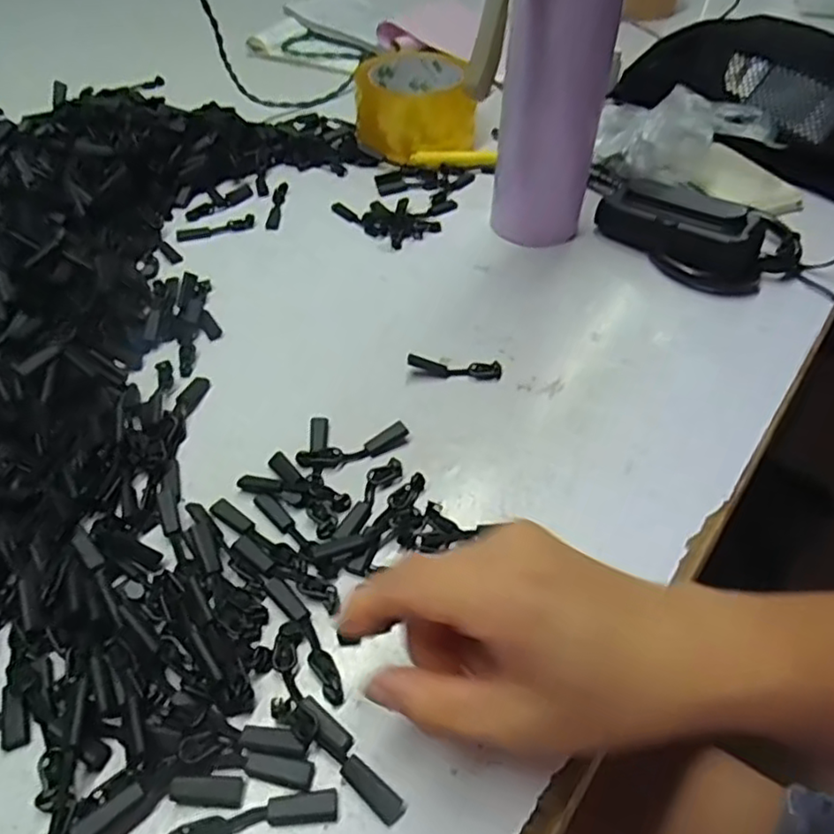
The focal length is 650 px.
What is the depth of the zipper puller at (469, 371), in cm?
37.2
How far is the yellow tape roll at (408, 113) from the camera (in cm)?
55.0
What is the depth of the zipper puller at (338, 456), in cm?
33.2
